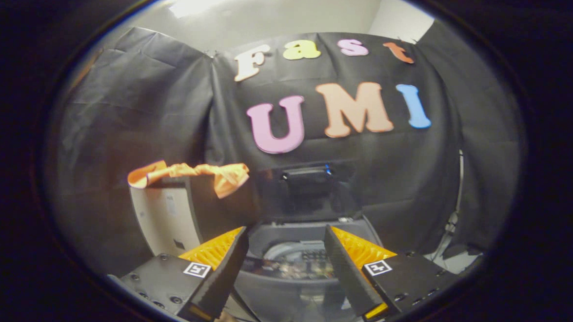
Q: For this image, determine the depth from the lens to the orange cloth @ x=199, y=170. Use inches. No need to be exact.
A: About 13 in.
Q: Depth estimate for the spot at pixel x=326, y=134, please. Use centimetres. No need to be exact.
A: About 67 cm.
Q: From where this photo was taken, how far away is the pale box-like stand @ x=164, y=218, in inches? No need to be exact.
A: About 11 in.
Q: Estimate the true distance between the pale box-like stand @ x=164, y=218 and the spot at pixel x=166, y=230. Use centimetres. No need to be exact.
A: About 4 cm.
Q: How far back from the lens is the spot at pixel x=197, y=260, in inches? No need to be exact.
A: About 3 in.
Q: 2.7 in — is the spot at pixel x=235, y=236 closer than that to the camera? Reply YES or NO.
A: NO.
